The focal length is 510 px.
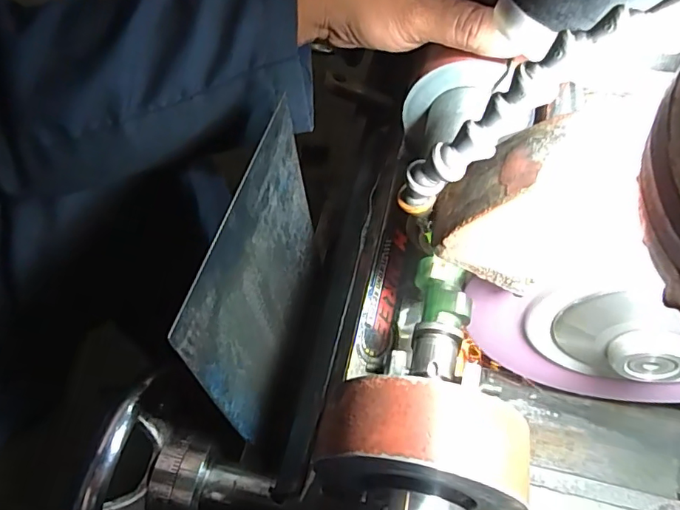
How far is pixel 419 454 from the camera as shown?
0.551ft

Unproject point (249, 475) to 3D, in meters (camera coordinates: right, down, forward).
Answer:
(-0.059, 0.145, 0.336)

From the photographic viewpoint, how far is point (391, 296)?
291 millimetres

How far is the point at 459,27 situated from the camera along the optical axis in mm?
283

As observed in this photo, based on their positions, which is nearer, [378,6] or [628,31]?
[628,31]

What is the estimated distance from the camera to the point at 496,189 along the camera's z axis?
18.9cm

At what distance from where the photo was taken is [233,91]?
324mm

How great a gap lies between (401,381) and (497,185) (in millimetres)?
81

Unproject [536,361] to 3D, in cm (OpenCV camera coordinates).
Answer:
(10.7, 5.8, 27.8)

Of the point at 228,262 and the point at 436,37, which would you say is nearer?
the point at 228,262

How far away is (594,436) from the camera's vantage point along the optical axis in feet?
1.01

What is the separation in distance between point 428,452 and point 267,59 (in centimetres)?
25.2

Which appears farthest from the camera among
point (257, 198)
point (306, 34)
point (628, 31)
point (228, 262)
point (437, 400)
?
point (306, 34)

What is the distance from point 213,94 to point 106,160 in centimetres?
8.2

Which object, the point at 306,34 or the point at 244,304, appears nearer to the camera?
the point at 244,304

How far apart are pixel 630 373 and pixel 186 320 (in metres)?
0.20

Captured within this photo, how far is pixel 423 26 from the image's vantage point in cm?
29.2

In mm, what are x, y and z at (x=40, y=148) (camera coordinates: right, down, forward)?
(-181, -64, 309)

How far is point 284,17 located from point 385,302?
0.594 feet

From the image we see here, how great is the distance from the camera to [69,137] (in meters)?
0.31

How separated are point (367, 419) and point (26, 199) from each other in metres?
0.28

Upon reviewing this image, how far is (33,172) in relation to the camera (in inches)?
12.46

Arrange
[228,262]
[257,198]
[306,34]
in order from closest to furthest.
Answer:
[228,262] → [257,198] → [306,34]
